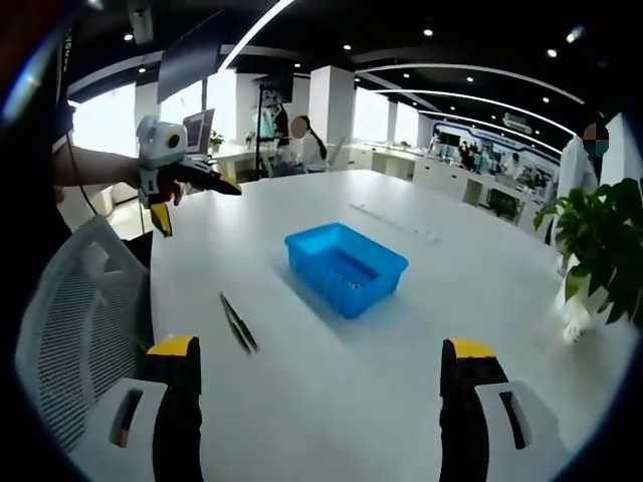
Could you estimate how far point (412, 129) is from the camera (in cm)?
497.8

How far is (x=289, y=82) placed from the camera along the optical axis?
141.7 cm

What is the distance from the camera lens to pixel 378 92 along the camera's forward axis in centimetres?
414.5

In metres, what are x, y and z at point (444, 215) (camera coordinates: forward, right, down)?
(0.663, 0.427, -0.108)

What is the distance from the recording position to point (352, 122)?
3.96m

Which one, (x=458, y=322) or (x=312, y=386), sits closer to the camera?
(x=312, y=386)

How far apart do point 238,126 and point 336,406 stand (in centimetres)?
432.6

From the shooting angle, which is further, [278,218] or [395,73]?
[395,73]

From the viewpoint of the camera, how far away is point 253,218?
53.4 cm

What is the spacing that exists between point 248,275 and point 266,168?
2.33m

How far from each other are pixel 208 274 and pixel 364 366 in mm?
284

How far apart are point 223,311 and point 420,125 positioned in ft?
21.14

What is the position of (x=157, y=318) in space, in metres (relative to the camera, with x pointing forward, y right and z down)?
(0.224, -0.241, 0.106)

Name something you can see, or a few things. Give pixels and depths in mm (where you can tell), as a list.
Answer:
- mesh chair (84, 301)
- container (347, 266): 369 mm
- tweezers (239, 320): 250 mm

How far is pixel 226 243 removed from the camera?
1.367 ft

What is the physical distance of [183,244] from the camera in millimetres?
401

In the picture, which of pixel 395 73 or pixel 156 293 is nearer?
pixel 156 293

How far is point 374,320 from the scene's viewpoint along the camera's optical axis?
0.875 feet
